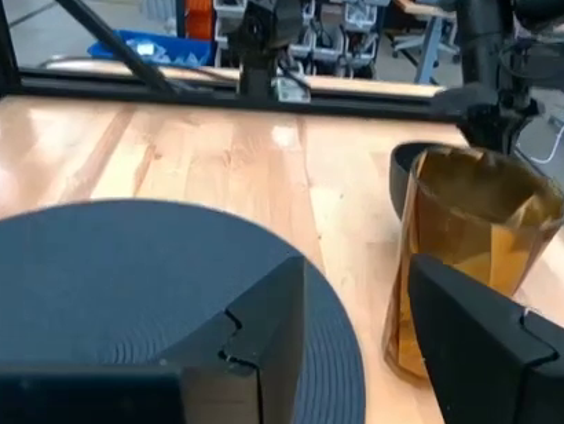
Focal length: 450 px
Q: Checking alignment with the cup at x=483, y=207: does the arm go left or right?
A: Hmm, right.
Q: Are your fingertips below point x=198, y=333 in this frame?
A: No.
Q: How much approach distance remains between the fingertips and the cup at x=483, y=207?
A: Close to 17.9 centimetres.
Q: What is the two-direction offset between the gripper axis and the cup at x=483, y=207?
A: The gripper should go 10.3 centimetres right and 5.5 centimetres down.
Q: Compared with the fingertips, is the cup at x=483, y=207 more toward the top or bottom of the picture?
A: The cup at x=483, y=207 is nearer the top of the picture than the fingertips.
